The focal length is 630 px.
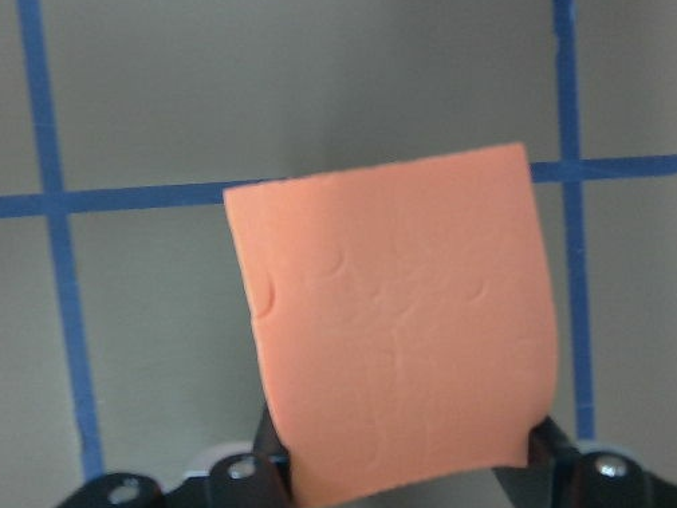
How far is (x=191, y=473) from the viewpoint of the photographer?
0.112 meters

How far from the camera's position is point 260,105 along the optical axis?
282 millimetres

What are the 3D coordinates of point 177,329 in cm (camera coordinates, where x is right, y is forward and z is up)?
(-7.4, 29.0, -3.4)

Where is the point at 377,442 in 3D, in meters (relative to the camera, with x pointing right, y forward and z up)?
(0.008, 0.124, -0.038)

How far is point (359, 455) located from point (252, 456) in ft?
0.071

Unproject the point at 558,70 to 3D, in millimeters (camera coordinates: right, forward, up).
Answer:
(101, 288, 85)

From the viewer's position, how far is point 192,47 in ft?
0.911

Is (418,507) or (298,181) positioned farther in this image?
(418,507)

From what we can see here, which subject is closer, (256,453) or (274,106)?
(256,453)

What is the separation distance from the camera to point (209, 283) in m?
0.288

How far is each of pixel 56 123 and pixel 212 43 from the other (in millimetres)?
77

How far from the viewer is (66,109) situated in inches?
10.93

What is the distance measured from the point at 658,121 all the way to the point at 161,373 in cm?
26.1

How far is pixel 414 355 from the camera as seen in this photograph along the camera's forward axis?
4.89 inches

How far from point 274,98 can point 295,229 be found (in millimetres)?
174

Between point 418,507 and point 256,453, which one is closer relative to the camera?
point 256,453

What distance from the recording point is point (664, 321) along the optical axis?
0.303 m

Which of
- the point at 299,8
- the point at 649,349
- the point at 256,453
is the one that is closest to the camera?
the point at 256,453

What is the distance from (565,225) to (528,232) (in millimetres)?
184

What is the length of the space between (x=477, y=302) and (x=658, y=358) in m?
0.226

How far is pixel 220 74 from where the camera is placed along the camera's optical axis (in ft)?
0.918

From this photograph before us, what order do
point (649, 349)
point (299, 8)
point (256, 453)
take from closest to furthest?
point (256, 453) < point (299, 8) < point (649, 349)

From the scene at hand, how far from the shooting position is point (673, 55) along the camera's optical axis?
0.290 meters
